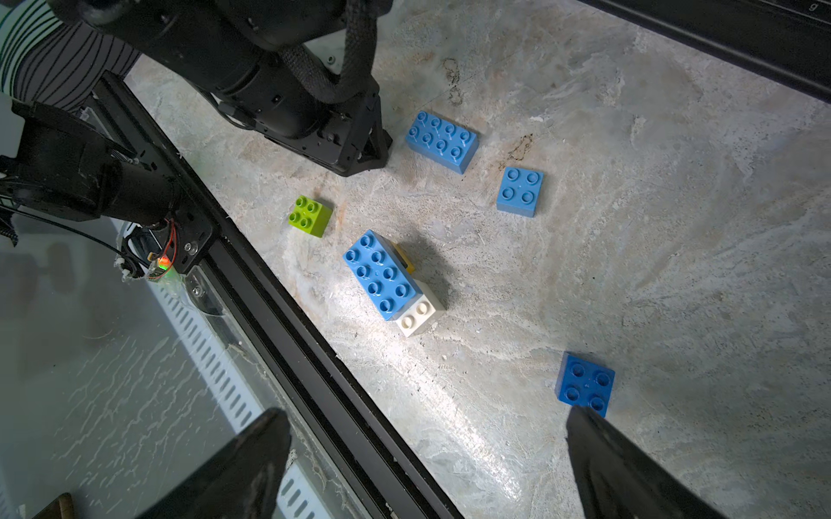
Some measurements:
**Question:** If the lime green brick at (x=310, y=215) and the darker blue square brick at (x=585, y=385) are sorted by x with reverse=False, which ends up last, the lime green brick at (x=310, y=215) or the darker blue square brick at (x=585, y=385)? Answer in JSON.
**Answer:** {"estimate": "the darker blue square brick"}

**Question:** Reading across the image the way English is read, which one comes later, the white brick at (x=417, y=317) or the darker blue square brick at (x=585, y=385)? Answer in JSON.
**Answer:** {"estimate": "the darker blue square brick"}

